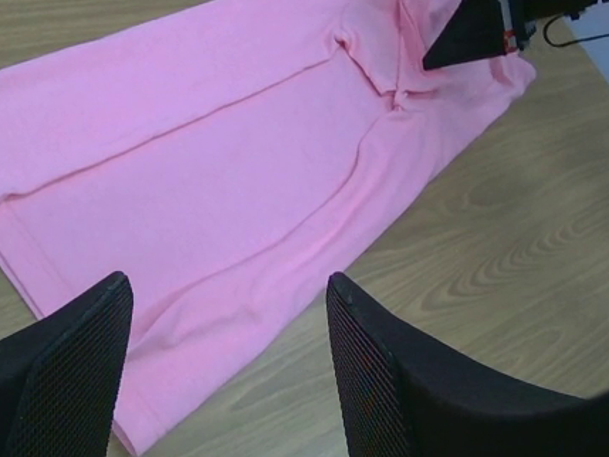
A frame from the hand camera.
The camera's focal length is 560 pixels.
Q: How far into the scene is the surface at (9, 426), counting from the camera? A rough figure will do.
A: ~71 millimetres.
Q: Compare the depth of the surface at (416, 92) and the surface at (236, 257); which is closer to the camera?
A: The surface at (236, 257).
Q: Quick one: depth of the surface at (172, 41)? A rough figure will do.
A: ~468 millimetres.
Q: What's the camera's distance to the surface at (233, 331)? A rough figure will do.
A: ~386 millimetres.
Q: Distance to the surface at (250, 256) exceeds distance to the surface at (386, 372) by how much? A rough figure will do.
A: ~334 millimetres.
